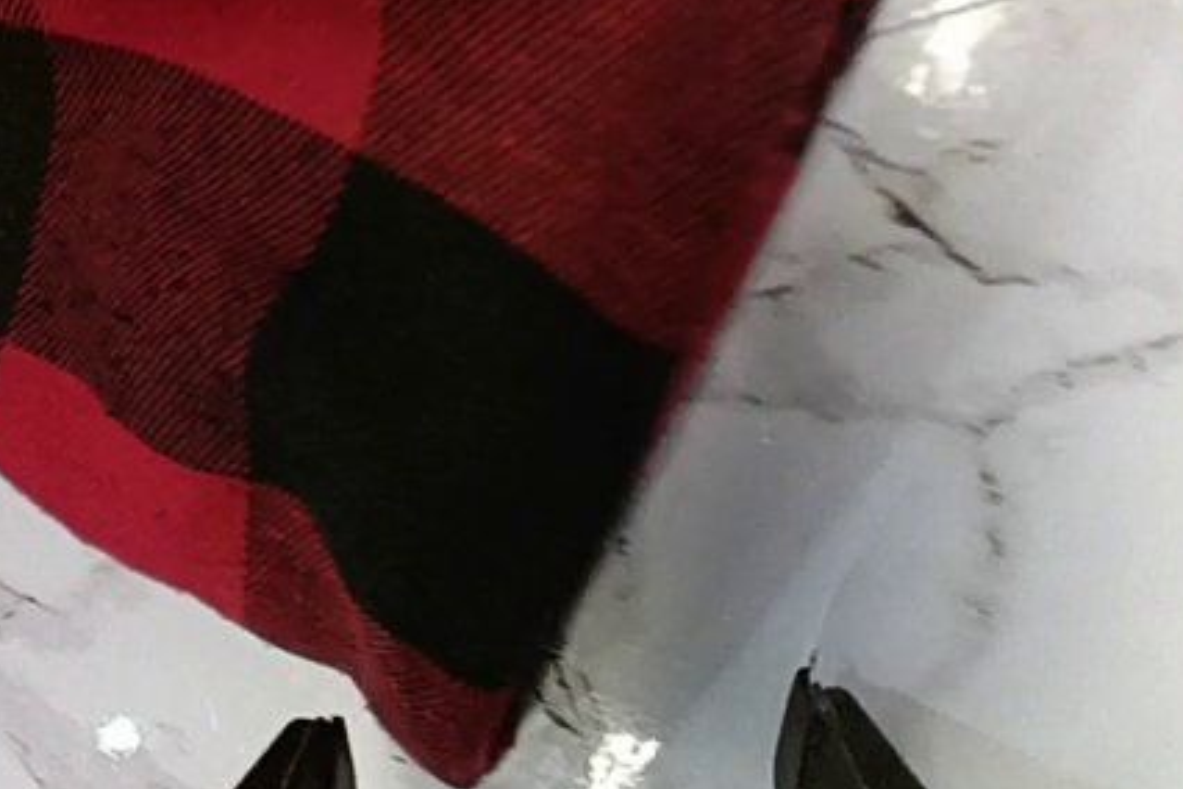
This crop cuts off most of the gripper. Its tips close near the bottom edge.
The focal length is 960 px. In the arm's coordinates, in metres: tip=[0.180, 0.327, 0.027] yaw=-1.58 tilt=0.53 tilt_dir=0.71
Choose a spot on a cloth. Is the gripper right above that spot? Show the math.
Cloth: pixel (256, 62)
Spot straight below the gripper: (589, 699)
Gap right in the picture ≈ -0.023 m
Gap up in the picture ≈ 0.074 m
Picture right, in the arm's axes = (cos(yaw), sin(yaw)) = (cos(-1.58), sin(-1.58)) = (-0.009, -1.000)
Picture up, in the arm's axes = (-sin(yaw), cos(yaw)) = (1.000, -0.009)
Move = gap right × picture right + gap up × picture up = -0.023 × (-0.009, -1.000) + 0.074 × (1.000, -0.009) = (0.074, 0.022) m
Target = tip + move = (0.180, 0.327) + (0.074, 0.022) = (0.254, 0.349) m
Distance to move = √(0.074² + 0.022²) = 0.077 m
Lined up (within 0.02 m)? 0.077 ≥ 0.02, so no
